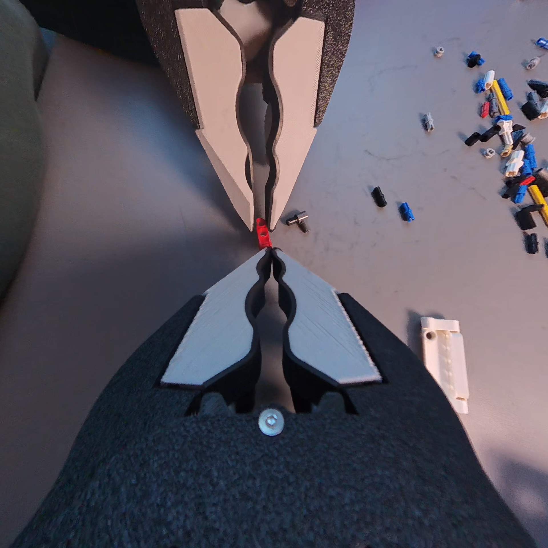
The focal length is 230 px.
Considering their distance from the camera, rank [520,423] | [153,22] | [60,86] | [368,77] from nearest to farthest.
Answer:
[153,22] → [520,423] → [60,86] → [368,77]

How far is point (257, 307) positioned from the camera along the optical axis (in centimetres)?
10.3

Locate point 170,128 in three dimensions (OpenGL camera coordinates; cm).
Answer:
(-8.2, 11.5, -18.2)

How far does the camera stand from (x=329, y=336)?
0.077 m

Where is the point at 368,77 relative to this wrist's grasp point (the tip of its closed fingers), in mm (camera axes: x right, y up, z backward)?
(87, 167, -60)

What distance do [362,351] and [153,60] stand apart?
26.6 centimetres

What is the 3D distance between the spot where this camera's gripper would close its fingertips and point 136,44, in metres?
0.206

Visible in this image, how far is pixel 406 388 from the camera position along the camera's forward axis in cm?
6.3

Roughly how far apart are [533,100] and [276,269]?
0.994ft

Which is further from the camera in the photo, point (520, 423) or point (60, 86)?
point (60, 86)

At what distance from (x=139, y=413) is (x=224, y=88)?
132 mm

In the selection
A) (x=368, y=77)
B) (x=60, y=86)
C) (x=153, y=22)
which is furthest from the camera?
(x=368, y=77)

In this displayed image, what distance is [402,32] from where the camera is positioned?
23.0 centimetres

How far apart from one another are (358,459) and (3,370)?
0.196 metres

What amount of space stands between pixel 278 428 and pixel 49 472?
0.160m

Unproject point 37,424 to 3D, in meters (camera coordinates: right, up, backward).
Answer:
(-0.133, -0.084, -0.129)

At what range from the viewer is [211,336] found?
0.253 ft

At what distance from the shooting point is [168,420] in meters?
0.055

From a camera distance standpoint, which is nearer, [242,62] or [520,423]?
[242,62]

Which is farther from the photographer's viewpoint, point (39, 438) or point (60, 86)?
point (60, 86)

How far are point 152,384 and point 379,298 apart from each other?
0.486 feet

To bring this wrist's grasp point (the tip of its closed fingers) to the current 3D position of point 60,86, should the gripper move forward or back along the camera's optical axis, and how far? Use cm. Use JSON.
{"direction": "forward", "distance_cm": 3.0}

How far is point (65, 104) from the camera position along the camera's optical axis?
179 mm

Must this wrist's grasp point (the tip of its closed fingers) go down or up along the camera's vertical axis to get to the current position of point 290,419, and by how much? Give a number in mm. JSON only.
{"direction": "down", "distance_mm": 48}

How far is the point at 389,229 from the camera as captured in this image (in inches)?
6.96

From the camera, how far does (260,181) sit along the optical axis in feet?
0.582

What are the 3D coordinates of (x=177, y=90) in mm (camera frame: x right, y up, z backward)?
(-44, 84, -105)
